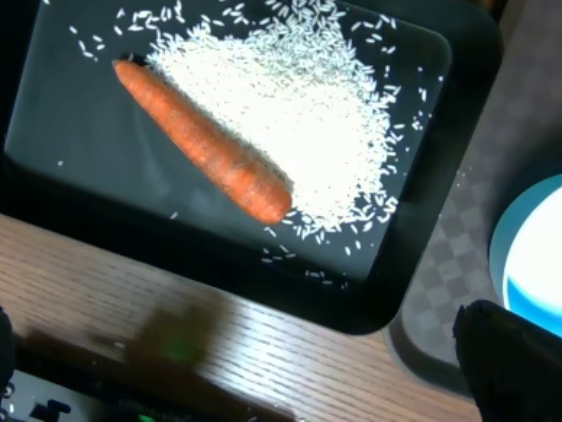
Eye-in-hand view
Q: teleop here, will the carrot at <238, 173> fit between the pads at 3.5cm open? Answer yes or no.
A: Yes
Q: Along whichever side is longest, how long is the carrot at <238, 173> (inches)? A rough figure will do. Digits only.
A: 5
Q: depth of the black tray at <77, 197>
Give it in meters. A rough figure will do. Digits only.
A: 0.30
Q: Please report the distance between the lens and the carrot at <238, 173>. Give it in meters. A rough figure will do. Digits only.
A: 0.27
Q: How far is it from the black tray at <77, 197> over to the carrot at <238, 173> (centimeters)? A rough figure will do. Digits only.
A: 11
